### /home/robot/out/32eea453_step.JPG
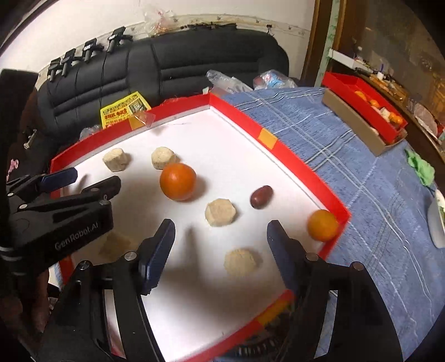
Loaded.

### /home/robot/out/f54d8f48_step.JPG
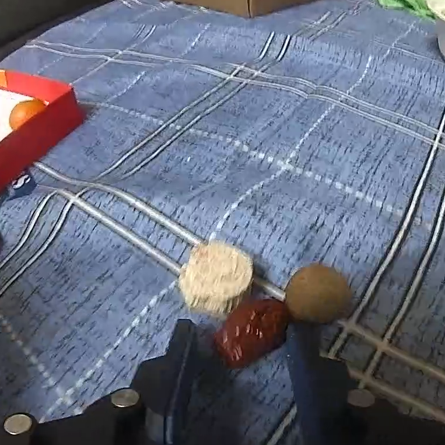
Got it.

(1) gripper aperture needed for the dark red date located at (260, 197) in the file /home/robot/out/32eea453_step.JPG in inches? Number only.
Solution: 0.7
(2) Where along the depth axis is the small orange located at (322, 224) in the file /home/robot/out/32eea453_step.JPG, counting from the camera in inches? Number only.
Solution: 5.3
